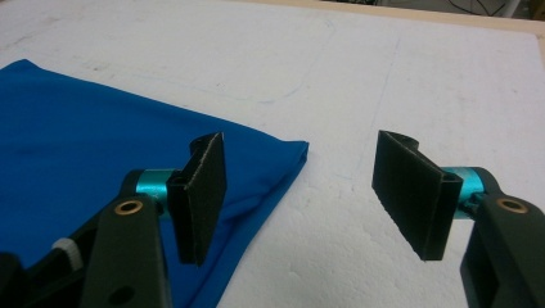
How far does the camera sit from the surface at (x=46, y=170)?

20.8 centimetres

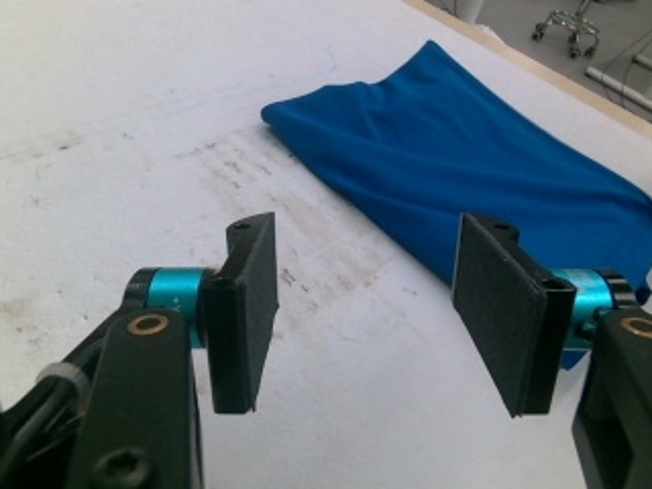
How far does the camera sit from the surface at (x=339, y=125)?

28.7 centimetres

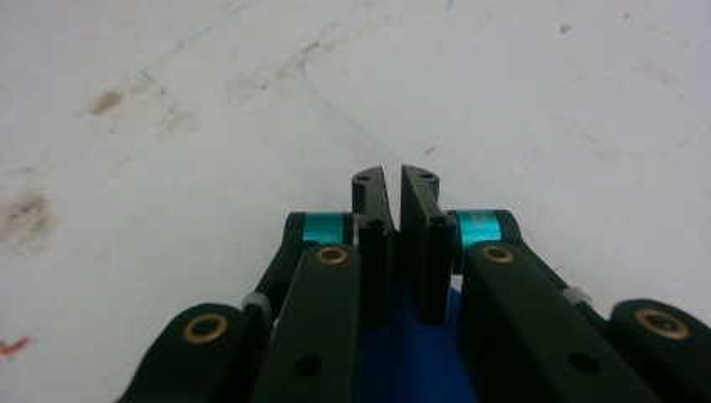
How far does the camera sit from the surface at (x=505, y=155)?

15.0 centimetres

